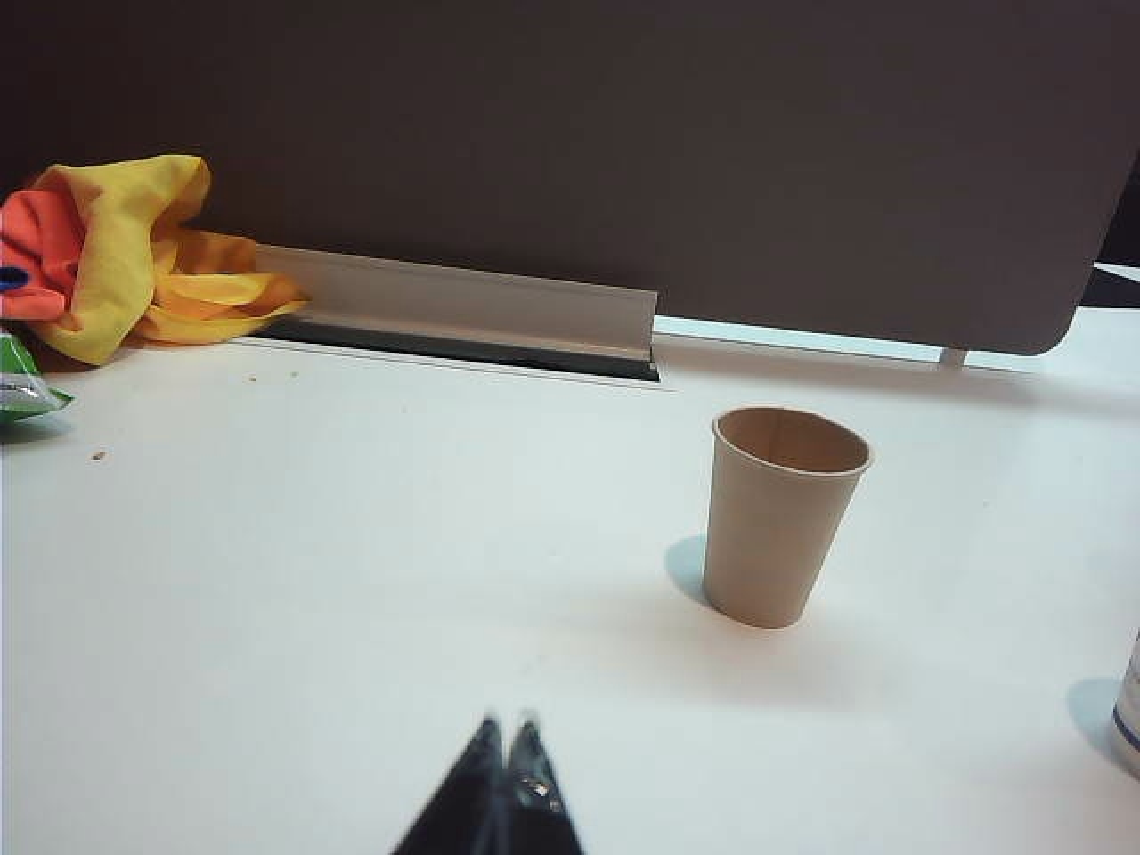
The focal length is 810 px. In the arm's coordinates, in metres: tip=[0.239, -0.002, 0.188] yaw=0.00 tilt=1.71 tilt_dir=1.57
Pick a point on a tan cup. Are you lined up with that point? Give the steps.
Tan cup: pixel (782, 513)
Spot straight below the gripper: below the picture
Error right in the picture ≈ 0.104 m
Error up in the picture ≈ 0.249 m
Picture right, in the arm's axes = (cos(yaw), sin(yaw)) = (cos(0.00), sin(0.00)) = (1.000, 0.000)
Picture up, in the arm's axes = (-sin(yaw), cos(yaw)) = (0.000, 1.000)
Move = error right * picture right + error up * picture up = 0.104 * (1.000, 0.000) + 0.249 * (0.000, 1.000) = (0.104, 0.249) m
Target = tip + move = (0.239, -0.002) + (0.104, 0.249) = (0.343, 0.247) m
Distance to move = sqrt(0.104^2 + 0.249^2) = 0.270 m
Lined up (within 0.02 m)? 0.270 >= 0.02, so no
